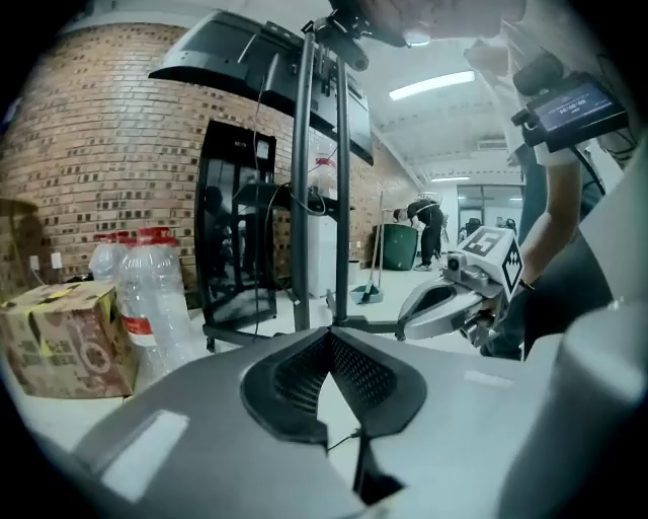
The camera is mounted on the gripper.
Distance of the spot at pixel (330, 247) from the lens? Use a full sentence.
Measured from the camera, the spot at pixel (330, 247) is 3.9 ft away.
Estimate the camera's range to the spot at pixel (287, 243). Use a full sentence.
The spot at pixel (287, 243) has a depth from the camera of 4.5 ft.
Not the pixel distance, the real one: how far is the spot at pixel (330, 247) from the spot at pixel (244, 297)? Use a full sentence.
The segment joining the spot at pixel (330, 247) and the spot at pixel (244, 297) has a length of 2.4 ft.
How far off is the spot at pixel (401, 229) from whoever took this picture? Use a full sentence.
The camera's distance to the spot at pixel (401, 229) comes out to 6.8 ft.
what is distance of the spot at pixel (244, 297) to the camera
Use a full sentence.
The spot at pixel (244, 297) appears at a camera distance of 2.3 ft.
Depth of the spot at pixel (398, 235) from the viewer? Use a full sentence.
From where the picture was taken, the spot at pixel (398, 235) is about 6.9 ft away.
So how far away from us is the spot at pixel (191, 184) in this picture? Use a full sentence.
In this image, the depth of the spot at pixel (191, 184) is roughly 2.5 ft.
